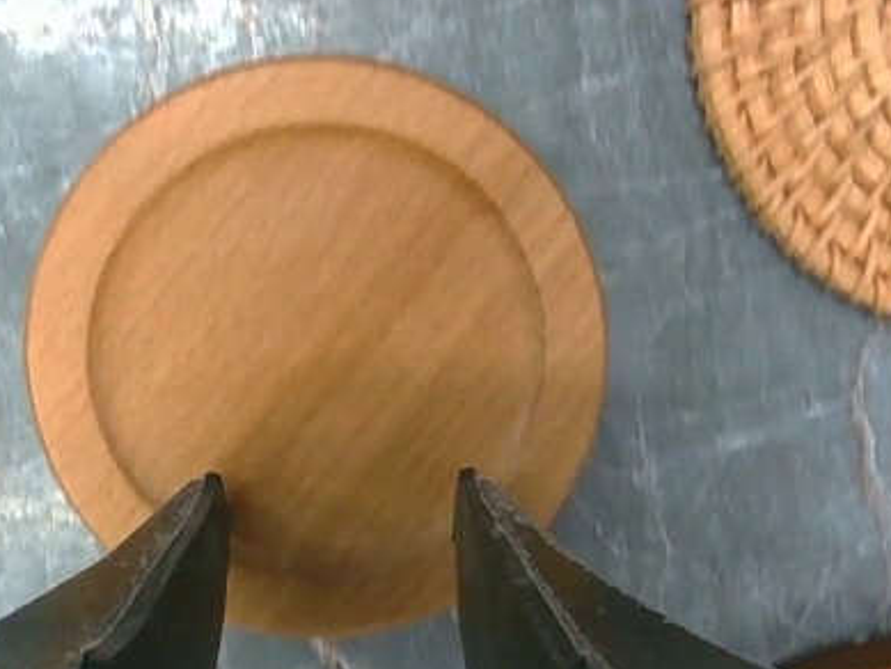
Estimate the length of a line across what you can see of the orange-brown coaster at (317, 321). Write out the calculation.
Actual size ~ 8.7 cm
Edge pixels: (75, 184), (563, 498)
Apparent size = sqrt((563 - 75)**2 + (498 - 184)**2) = 580 px
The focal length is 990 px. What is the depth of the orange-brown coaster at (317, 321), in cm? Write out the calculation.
Distance from the camera = focal length * actual size / apparent size = 990 * 8.7 / 580 = 14.8 cm
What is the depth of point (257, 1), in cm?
15.1
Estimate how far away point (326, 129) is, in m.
0.144
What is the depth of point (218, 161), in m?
0.143
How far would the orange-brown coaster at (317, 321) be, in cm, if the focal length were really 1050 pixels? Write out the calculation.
Distance from the camera = focal length * actual size / apparent size = 1050 * 8.7 / 580 = 15.8 cm
